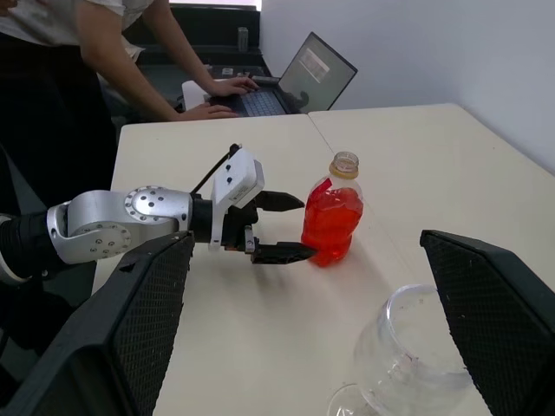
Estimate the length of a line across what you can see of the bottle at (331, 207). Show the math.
True size ≈ 6.5 cm
Edge pixels: (307, 198), (360, 219)
Size in the image = √((360 - 307)² + (219 - 198)²) = 57 px
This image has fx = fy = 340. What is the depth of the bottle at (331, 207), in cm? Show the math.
Depth = focal length × true size / size in the image = 340 × 6.5 / 57 = 38.8 cm
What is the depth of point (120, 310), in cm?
6.1
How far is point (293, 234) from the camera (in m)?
0.479
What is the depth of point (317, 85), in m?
1.068
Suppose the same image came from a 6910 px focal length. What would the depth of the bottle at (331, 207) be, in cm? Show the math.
Depth = focal length × true size / size in the image = 6910 × 6.5 / 57 = 788.0 cm
